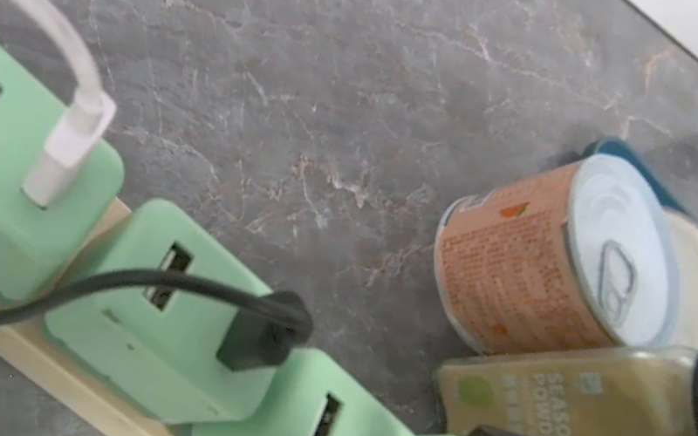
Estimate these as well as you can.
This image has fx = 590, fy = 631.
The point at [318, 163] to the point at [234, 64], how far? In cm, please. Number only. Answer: 5.2
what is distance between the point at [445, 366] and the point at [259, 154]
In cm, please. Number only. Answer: 11.3
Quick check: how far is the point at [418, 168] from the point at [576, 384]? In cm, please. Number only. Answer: 11.0
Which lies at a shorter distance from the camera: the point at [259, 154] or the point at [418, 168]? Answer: point at [259, 154]
